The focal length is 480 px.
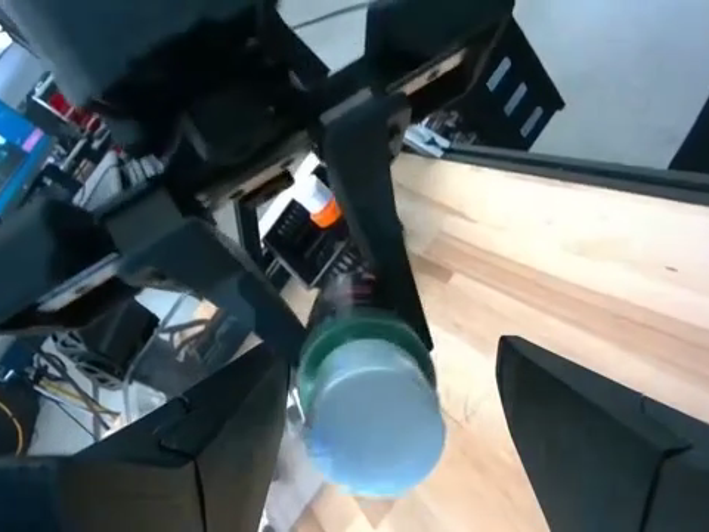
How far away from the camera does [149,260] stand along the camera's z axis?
13.4 centimetres

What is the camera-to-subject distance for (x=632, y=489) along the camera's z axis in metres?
0.064

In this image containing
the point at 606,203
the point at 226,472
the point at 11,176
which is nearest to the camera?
the point at 226,472

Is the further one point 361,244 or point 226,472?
point 361,244

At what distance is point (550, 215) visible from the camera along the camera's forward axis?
0.345 metres

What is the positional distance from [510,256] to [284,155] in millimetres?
238

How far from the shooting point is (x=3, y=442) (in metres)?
3.822

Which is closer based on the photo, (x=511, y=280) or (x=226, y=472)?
(x=226, y=472)

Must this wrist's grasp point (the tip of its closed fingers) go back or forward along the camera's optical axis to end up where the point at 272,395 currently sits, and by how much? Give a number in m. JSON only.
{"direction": "back", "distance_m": 0.019}

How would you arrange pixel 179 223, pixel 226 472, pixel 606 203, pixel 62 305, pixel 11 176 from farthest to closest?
1. pixel 11 176
2. pixel 606 203
3. pixel 62 305
4. pixel 179 223
5. pixel 226 472

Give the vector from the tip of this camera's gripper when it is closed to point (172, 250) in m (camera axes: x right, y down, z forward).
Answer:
(-0.061, -0.024, 0.026)

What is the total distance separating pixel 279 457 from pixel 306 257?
0.639 feet

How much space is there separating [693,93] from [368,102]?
146.7 cm

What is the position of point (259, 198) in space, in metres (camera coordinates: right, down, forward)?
(-0.036, -0.025, 0.181)

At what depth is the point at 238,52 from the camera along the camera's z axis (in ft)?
0.422

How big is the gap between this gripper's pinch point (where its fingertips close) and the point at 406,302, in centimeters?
4.1

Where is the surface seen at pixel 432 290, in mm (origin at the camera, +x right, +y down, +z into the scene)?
(63, 20, 390)

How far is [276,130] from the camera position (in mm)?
148

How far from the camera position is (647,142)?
4.152 ft

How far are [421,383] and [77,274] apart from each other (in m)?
0.107

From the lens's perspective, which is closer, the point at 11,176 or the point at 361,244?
the point at 361,244

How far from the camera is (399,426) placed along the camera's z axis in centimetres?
8.7

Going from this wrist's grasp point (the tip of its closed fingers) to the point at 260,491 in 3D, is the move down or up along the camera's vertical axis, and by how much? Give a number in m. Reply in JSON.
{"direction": "down", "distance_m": 0.020}

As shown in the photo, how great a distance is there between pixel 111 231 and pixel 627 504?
5.41 inches

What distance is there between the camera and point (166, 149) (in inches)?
5.56

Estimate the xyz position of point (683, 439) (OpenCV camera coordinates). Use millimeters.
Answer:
(43, 23, 62)

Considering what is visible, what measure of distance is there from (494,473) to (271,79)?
24.4 cm
